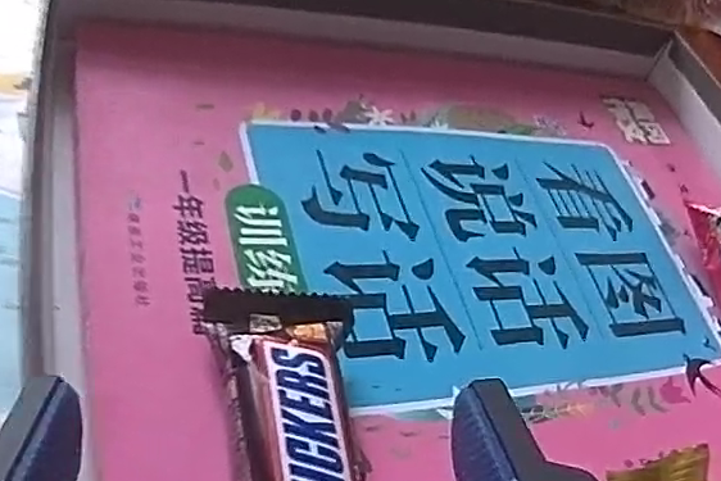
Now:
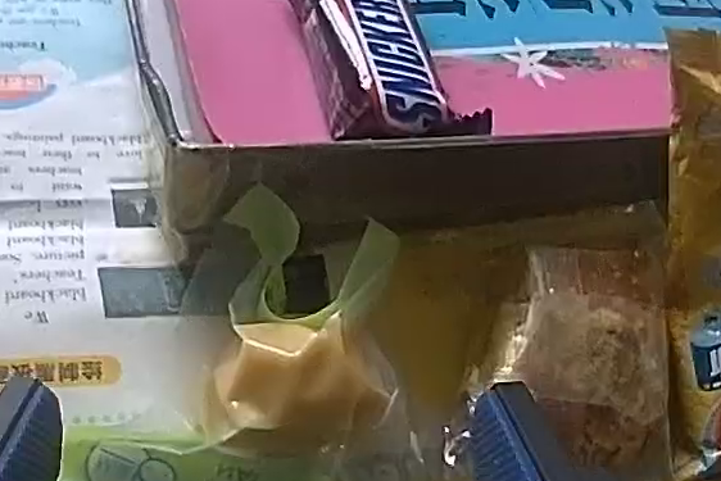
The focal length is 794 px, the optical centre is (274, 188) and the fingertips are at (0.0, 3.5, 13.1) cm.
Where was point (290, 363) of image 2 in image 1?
out of view
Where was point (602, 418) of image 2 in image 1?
out of view
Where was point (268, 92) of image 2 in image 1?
[177, 478]
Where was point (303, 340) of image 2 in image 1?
out of view
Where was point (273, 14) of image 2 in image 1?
[194, 360]
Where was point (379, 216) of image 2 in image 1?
out of view
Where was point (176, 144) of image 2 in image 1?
out of view
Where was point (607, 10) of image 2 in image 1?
[559, 340]
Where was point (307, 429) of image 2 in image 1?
out of view
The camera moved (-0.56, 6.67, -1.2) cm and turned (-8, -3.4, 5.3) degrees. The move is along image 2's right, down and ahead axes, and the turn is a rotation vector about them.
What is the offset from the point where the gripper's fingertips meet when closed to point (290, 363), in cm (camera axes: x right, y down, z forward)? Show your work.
In image 1: out of view, so can't triangulate
Depth ≈ 13.8 cm
Right of the camera = (x − centre x) × depth / focal length = (290 − 274) × 13.8 / 794 = 0.3 cm
Down from the camera = (y − centre y) × depth / focal length = (363 − 188) × 13.8 / 794 = 3.0 cm
From the fingertips = (right, down, depth) − fingertips = (0.3, 3.0, 13.8) − (0.0, 3.5, 13.1) = (0.3, -0.5, 0.7) cm
Is that point where the fingertips would close? maybe
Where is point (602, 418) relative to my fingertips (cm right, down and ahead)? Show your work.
In image 1: out of view, so can't triangulate
Depth ≈ 14.7 cm
Right of the camera ≈ 6.7 cm
Down from the camera ≈ 4.7 cm
From the fingertips = (right, down, depth) − fingertips = (6.7, 4.7, 14.7) − (0.0, 3.5, 13.1) = (6.7, 1.2, 1.6) cm
Is that point where the fingertips would close? no
